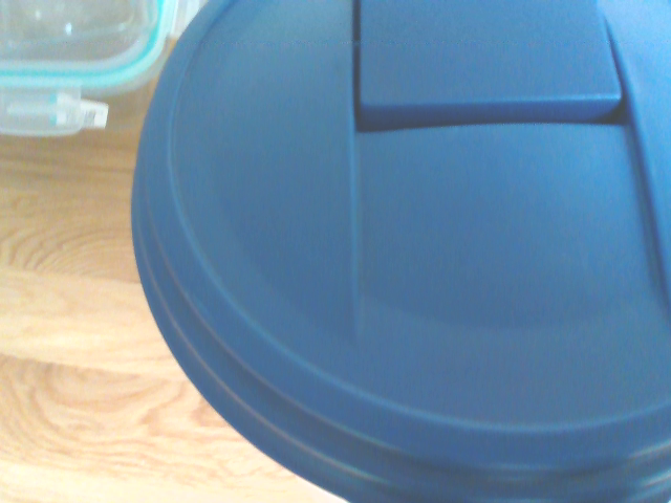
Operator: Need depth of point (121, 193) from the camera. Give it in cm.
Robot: roughly 37.6 cm
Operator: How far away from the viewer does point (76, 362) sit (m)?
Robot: roughly 0.327 m
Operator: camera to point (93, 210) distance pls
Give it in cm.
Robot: roughly 36.9 cm
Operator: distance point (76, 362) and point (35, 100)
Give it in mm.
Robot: roughly 141 mm
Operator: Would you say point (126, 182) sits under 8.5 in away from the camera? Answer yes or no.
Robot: no
